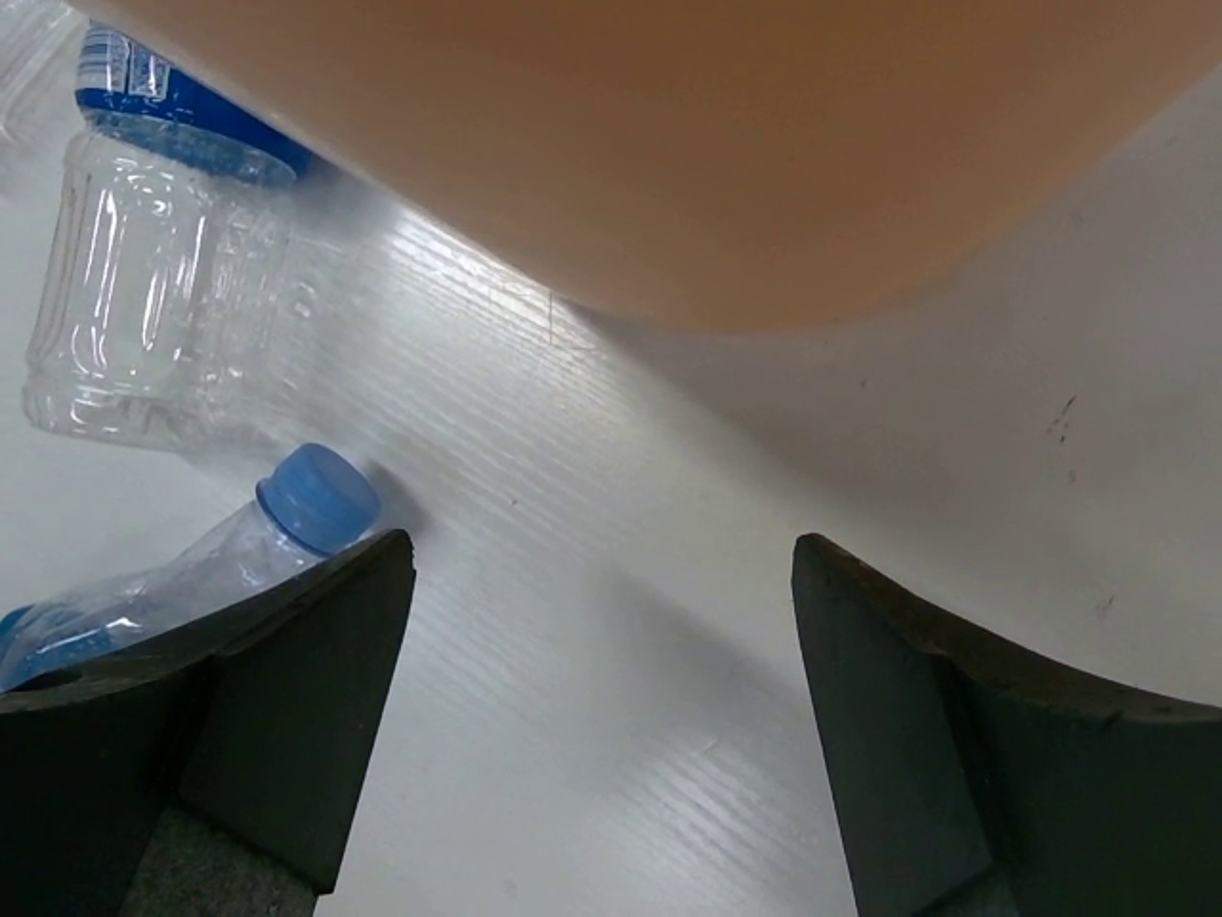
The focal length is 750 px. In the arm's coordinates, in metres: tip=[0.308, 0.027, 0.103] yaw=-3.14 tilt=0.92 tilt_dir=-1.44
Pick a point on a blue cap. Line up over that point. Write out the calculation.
Blue cap: at (316, 493)
Where the gripper would land: (659, 525)
Gap right in the picture ~ -0.098 m
Gap up in the picture ~ 0.010 m
Picture right, in the arm's axes = (cos(yaw), sin(yaw)) = (cos(-3.14), sin(-3.14)) = (-1.000, -0.002)
Picture up, in the arm's axes = (-sin(yaw), cos(yaw)) = (0.002, -1.000)
Move = gap right * picture right + gap up * picture up = -0.098 * (-1.000, -0.002) + 0.010 * (0.002, -1.000) = (0.098, -0.010) m
New position = tip + move = (0.308, 0.027) + (0.098, -0.010) = (0.406, 0.017) m
Distance to move = sqrt(0.098**2 + (-0.010)**2) = 0.099 m
Lined up before the move (within 0.02 m)? 0.099 >= 0.02, so no
